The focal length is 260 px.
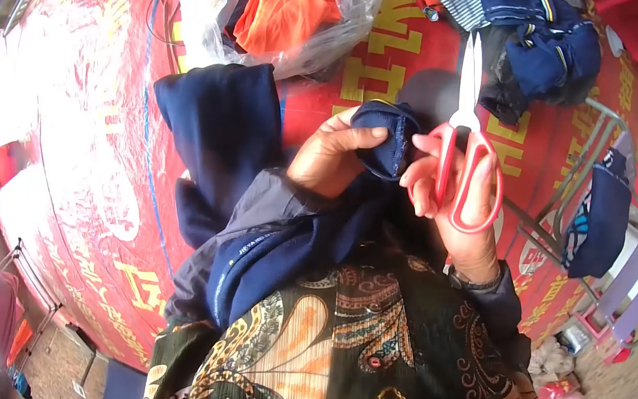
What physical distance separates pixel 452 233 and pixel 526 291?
4.670 feet

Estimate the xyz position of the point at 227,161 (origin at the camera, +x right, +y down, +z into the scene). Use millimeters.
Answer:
(-119, -49, 312)

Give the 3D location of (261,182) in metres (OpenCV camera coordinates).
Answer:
(-0.059, -0.018, 0.259)

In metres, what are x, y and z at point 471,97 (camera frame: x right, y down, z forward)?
(0.134, -0.093, 0.185)

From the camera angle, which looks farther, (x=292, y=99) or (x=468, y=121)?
(x=292, y=99)

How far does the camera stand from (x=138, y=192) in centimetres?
84.3

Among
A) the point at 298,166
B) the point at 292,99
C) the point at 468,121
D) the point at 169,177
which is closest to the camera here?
the point at 468,121

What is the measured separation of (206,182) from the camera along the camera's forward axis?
0.31 m

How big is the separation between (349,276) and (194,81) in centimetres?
30.9

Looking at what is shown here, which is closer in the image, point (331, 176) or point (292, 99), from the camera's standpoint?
point (331, 176)

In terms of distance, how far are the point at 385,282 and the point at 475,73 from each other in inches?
8.37

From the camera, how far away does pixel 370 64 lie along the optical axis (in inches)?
25.53

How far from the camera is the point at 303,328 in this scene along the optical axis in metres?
0.18

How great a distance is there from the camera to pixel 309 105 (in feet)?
2.28

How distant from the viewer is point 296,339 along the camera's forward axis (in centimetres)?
17.3

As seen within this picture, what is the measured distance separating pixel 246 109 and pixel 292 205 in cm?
15.3

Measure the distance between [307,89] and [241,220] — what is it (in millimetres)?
539

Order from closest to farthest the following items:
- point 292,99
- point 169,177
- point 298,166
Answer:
point 298,166 → point 292,99 → point 169,177

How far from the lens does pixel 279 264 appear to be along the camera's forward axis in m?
0.21

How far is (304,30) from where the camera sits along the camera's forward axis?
1.590ft

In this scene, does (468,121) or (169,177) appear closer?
(468,121)

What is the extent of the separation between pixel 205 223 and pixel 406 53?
26.91 inches

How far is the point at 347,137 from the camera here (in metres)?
0.23
